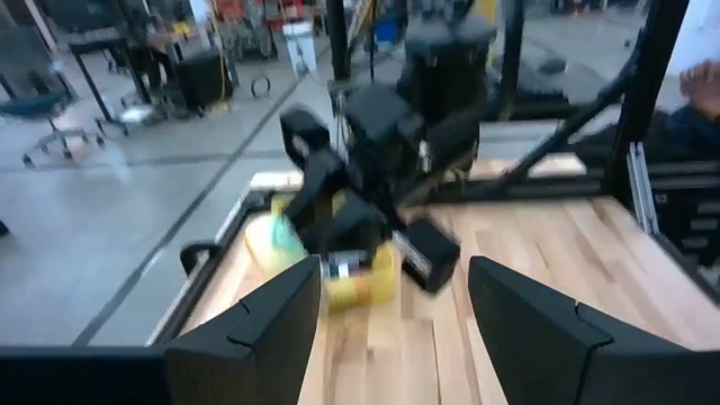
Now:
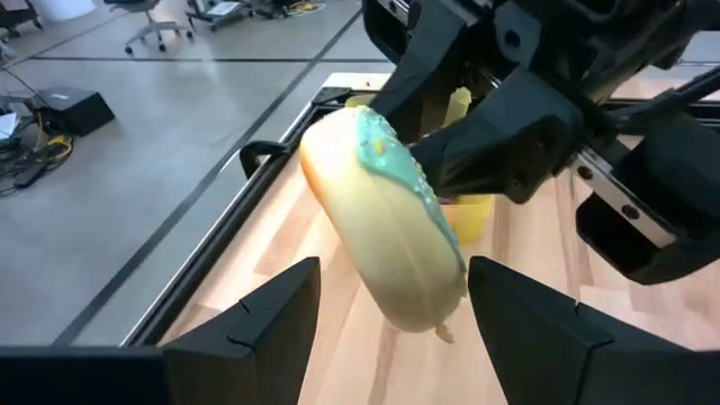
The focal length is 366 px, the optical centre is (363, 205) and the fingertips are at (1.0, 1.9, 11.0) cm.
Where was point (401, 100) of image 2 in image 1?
[300, 209]
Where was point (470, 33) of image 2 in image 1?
[335, 174]
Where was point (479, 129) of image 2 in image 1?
[337, 225]
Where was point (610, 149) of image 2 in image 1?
[406, 231]
